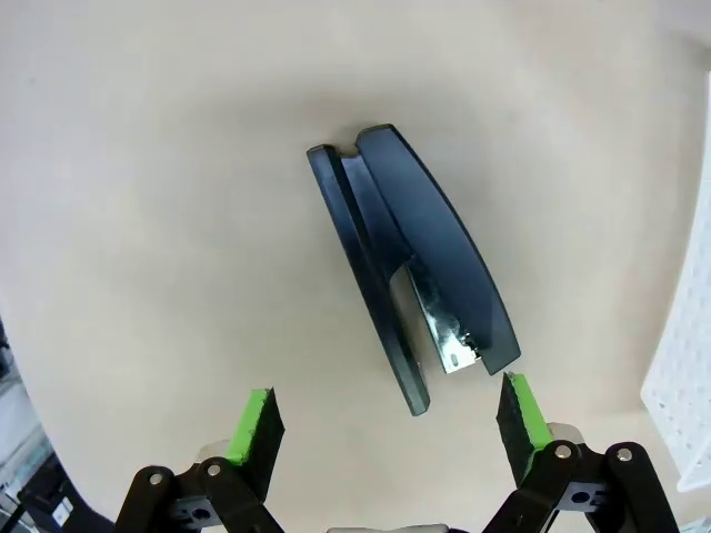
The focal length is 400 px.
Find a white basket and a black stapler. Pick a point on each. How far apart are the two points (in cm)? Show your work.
White basket: at (678, 383), depth ≈ 15.6 cm
Black stapler: at (396, 221), depth ≈ 14.6 cm
Difference in the image plane ≈ 17.2 cm
Depth difference = 15.6 − 14.6 = 1.0 cm
Distance = √(difference in the image plane² + depth difference²) = √(17.2² + 1.0²) = 17.2 cm
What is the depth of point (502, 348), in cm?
15.9
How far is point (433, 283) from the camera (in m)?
0.154
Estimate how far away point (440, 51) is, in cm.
14.8
